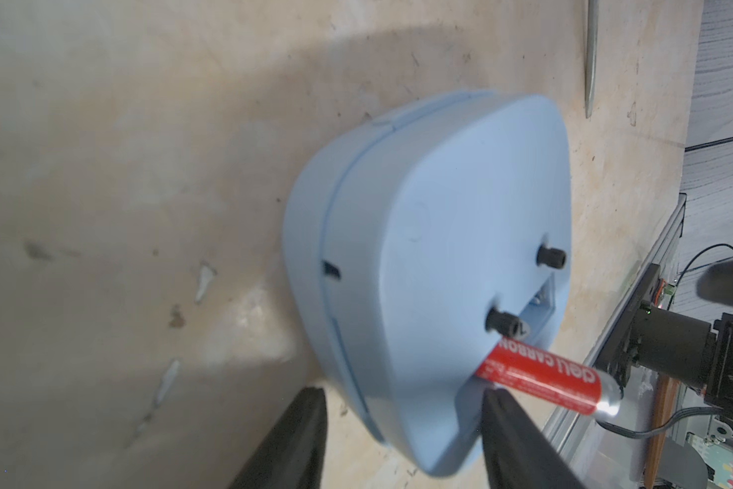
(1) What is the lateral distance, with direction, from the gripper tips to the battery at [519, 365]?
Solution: 3.3 centimeters to the right, approximately.
